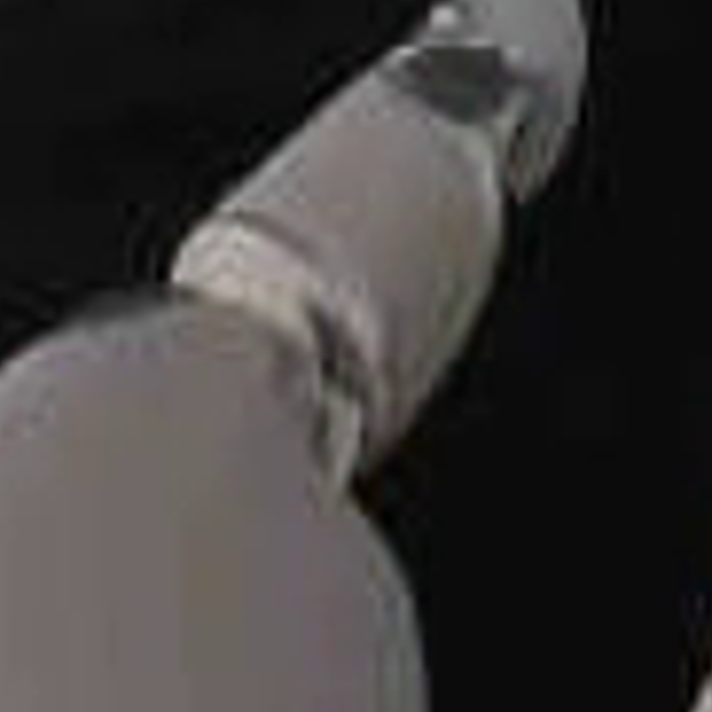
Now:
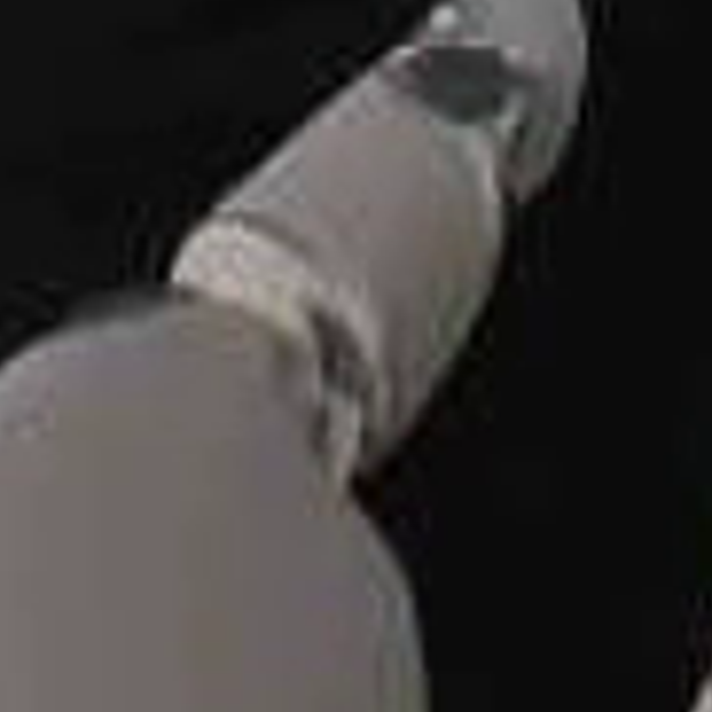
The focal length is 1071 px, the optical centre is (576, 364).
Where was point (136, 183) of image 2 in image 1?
[138, 180]
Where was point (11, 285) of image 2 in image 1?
[15, 277]
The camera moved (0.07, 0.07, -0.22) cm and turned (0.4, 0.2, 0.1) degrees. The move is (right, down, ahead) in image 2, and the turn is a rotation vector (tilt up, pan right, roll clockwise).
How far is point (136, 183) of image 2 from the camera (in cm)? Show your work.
Match in image 1: (138, 180)
Lens distortion: too large to triangulate
Depth by eye ≈ 103.8 cm
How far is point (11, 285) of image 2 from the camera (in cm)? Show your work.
Match in image 1: (15, 277)
Lens distortion: too large to triangulate
Depth by eye ≈ 104.6 cm
